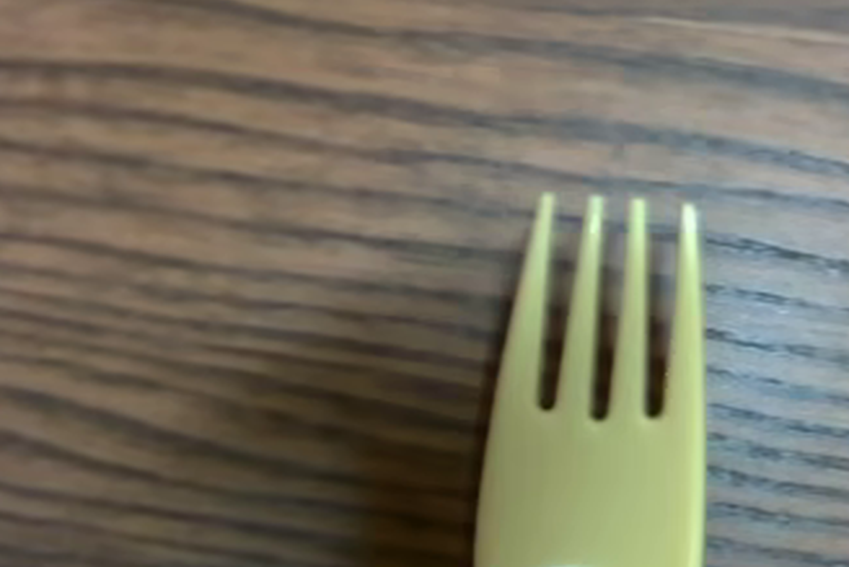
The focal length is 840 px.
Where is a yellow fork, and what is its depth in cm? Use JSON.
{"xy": [588, 500], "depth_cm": 9.5}
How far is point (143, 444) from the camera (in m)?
0.10
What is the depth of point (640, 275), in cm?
10.0
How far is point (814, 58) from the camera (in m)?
0.10
